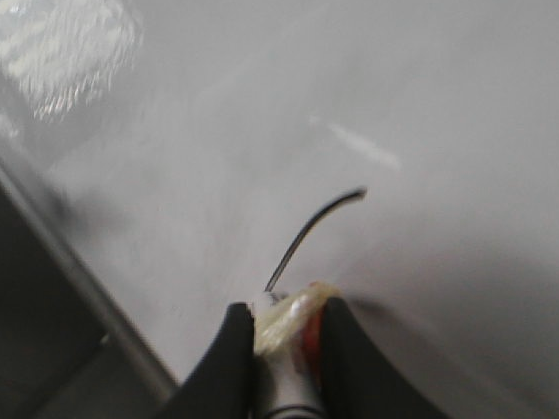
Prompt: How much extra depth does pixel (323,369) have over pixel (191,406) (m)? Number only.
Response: 0.025

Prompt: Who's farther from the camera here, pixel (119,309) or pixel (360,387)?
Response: pixel (119,309)

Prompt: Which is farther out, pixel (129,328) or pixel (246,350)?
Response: pixel (129,328)

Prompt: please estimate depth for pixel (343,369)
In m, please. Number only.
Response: 0.083

